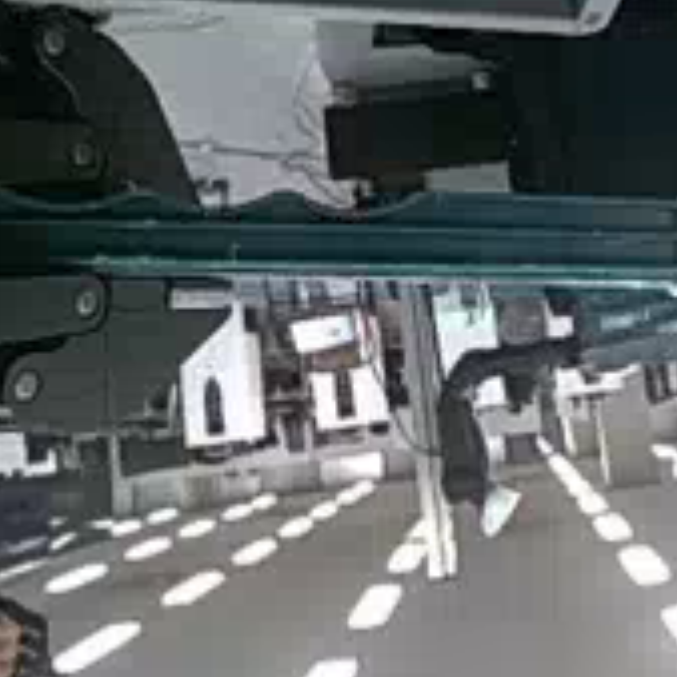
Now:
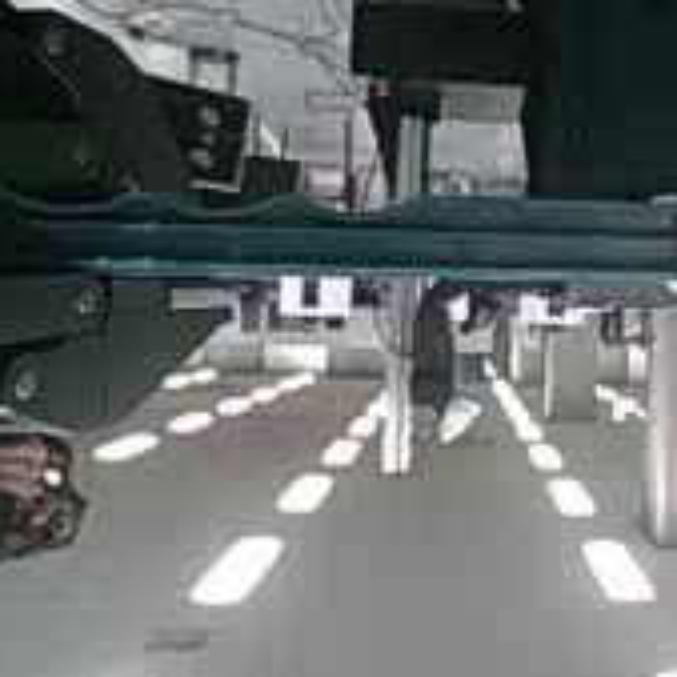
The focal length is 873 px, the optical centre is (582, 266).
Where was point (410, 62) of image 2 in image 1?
[387, 156]
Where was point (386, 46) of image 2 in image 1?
[361, 146]
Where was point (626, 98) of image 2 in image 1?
[608, 153]
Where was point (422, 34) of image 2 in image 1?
[396, 128]
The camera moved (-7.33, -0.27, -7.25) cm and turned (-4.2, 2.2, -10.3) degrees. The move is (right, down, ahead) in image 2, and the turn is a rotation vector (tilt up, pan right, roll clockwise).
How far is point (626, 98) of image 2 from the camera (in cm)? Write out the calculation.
In image 1: (608, 153)
Lens distortion: small
Corrected for the turn = (608, 153) rotated by (4.2, -2.2, 10.3) degrees = (601, 91)
Disparity in x = 601 − 626 = -25 px
Pixels from centre = 601 − 582 = 19 px
Depth = (focal length × move right − pixels from centre × move ahead) / disparity = (873 × (-7.33) − 19 × (-7.25)) / (-25) = (-6399.09 − (-137.75)) / (-25) = -6261.34 / (-25) = 250.5 cm
